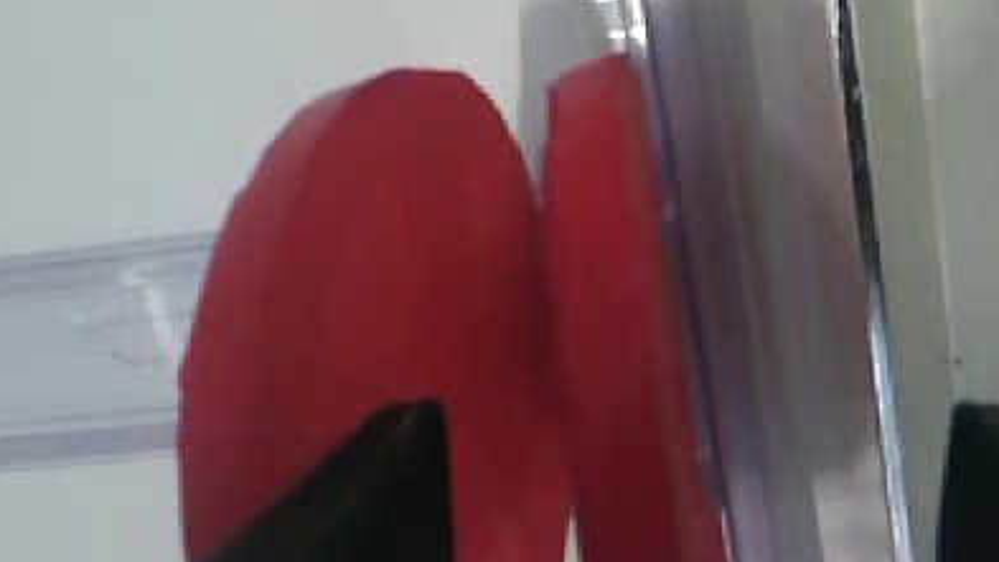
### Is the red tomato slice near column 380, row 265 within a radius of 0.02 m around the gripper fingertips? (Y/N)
N

